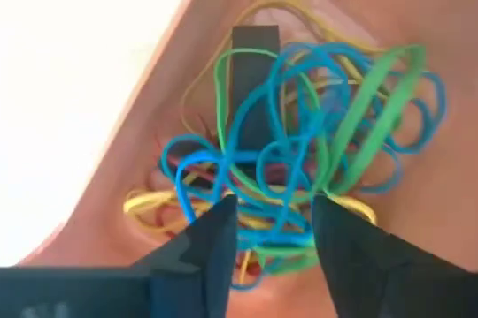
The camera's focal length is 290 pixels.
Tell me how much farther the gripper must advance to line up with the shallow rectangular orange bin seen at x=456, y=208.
1.2 cm
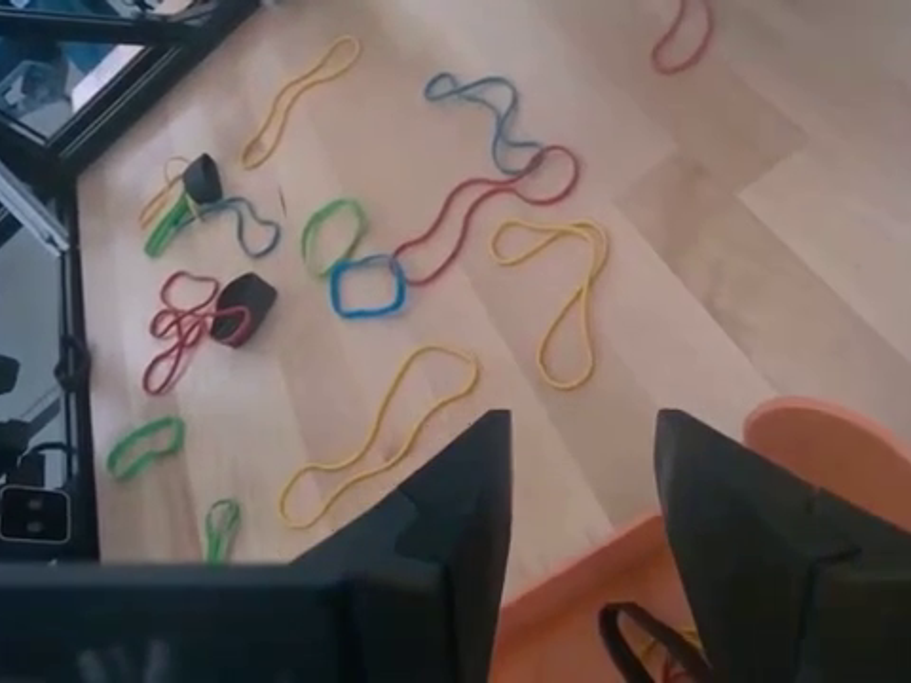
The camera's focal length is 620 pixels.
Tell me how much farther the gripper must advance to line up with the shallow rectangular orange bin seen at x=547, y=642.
10.9 cm
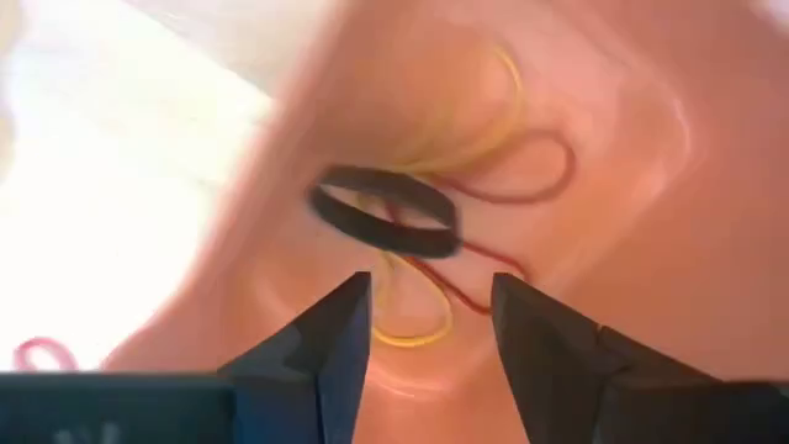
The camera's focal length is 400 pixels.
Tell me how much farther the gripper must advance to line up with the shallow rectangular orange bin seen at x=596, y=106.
5.3 cm
